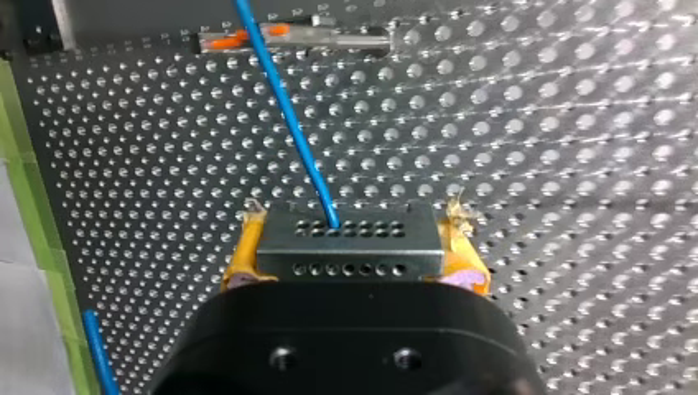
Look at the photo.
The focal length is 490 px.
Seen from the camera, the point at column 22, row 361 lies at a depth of 626mm.
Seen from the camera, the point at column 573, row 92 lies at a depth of 289mm.
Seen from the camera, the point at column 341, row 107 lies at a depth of 349mm.
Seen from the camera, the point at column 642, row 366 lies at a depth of 318mm.
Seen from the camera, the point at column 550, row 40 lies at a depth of 286mm.
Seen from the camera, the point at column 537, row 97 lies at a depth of 298mm.
